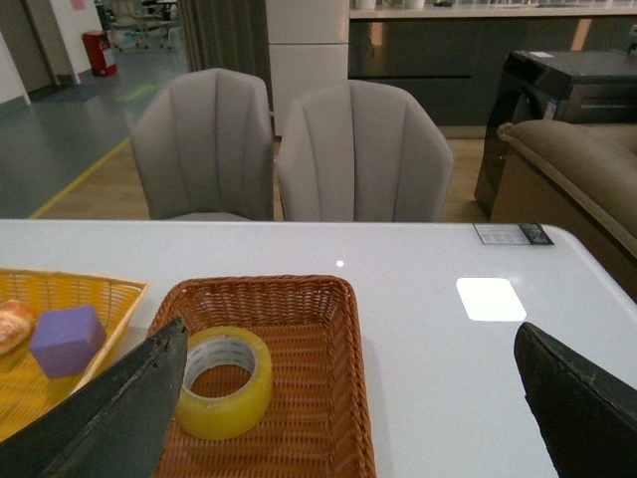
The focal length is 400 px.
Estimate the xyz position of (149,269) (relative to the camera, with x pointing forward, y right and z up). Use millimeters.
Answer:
(686, -293, -44)

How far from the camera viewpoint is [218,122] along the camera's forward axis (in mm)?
1204

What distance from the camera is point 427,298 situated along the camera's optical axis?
0.626 m

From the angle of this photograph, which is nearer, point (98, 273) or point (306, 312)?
point (306, 312)

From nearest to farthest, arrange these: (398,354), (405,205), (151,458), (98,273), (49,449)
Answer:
(49,449)
(151,458)
(398,354)
(98,273)
(405,205)

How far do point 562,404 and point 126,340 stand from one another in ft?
1.854

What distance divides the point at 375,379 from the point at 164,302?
11.29 inches

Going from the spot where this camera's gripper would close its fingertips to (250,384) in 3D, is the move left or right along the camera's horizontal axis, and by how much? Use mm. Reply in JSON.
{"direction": "left", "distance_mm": 79}

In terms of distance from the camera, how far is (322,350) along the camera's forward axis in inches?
20.36

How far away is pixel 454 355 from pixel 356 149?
702 millimetres

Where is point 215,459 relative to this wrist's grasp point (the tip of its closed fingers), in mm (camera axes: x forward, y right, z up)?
(301, -113, -198)

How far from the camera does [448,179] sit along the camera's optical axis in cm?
107.0

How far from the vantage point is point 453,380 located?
492 mm

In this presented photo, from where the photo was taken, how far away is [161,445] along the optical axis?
8.8 cm

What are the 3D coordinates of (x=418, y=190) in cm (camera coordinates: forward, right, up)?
(111.2, 28.0, 14.9)

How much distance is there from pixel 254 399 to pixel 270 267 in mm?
308

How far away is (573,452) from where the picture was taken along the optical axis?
0.260 feet

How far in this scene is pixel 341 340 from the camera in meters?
0.493

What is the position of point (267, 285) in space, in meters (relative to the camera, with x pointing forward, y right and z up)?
(0.542, -0.070, -0.057)

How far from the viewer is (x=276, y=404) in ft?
1.482

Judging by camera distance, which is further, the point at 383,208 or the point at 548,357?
the point at 383,208

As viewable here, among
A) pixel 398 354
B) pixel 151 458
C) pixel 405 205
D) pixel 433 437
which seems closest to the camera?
pixel 151 458

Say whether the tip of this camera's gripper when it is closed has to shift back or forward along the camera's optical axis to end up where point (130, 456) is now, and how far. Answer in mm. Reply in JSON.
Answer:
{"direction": "back", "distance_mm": 25}

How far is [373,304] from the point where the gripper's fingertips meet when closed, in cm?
51.5

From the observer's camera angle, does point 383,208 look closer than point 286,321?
No

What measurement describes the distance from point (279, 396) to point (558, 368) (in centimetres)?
41.8

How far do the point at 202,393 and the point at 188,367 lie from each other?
0.034 meters
